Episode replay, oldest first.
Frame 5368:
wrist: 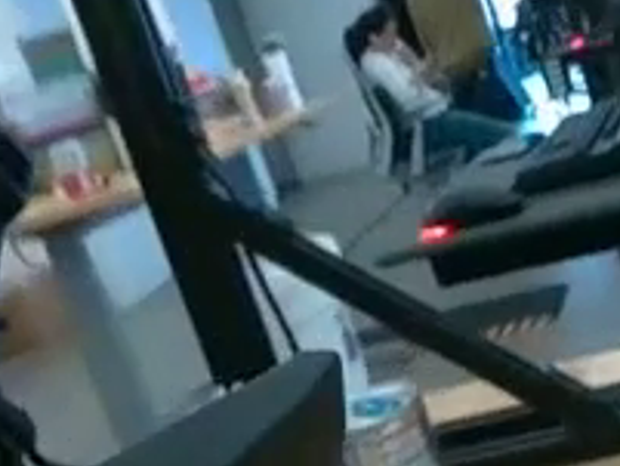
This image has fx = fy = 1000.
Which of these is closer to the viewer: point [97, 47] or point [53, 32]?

point [97, 47]

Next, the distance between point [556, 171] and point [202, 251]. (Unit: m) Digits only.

0.591

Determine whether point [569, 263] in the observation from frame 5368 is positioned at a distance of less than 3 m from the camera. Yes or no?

Yes

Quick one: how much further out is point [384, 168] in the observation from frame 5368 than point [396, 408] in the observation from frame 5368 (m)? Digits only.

4.257

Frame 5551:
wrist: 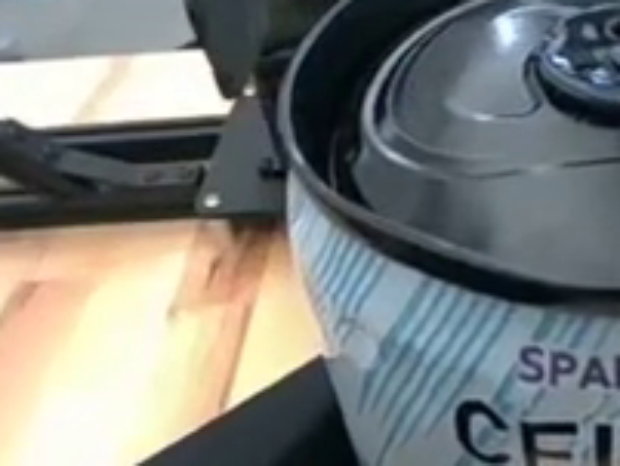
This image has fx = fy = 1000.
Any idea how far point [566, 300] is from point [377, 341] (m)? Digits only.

0.016

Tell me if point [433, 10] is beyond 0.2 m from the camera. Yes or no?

No

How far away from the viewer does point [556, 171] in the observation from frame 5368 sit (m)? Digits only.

1.139

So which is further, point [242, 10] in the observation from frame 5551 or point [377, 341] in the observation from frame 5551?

point [242, 10] in the observation from frame 5551

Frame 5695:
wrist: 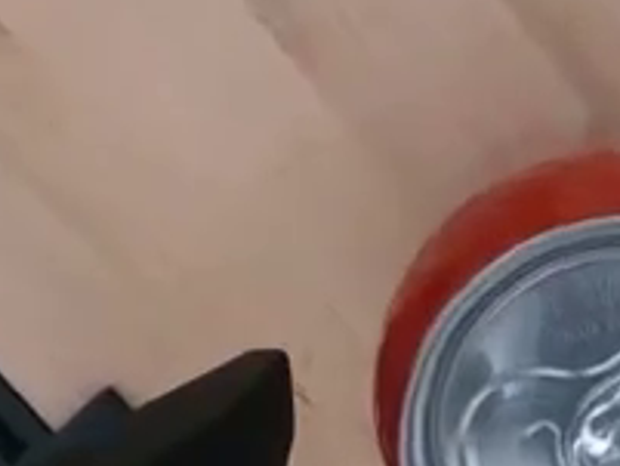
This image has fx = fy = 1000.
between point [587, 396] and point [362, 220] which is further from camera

point [362, 220]

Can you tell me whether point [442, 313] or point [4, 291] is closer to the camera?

point [442, 313]

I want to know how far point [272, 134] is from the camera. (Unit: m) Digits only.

0.242

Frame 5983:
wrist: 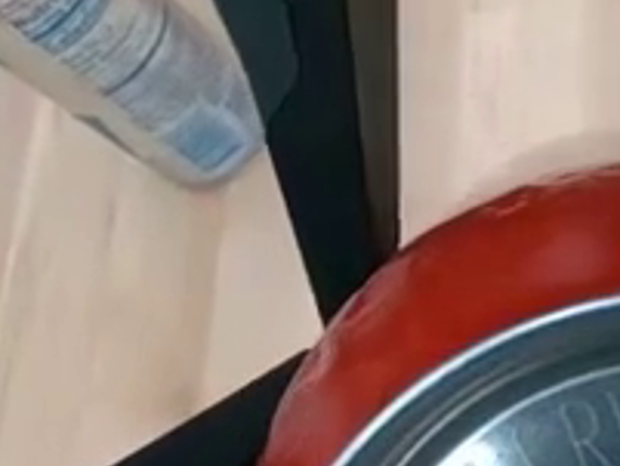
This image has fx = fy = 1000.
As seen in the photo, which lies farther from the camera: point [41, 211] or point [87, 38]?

point [41, 211]

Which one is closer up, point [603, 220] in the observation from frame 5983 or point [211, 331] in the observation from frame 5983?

point [603, 220] in the observation from frame 5983

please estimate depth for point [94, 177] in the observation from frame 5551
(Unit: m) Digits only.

0.600

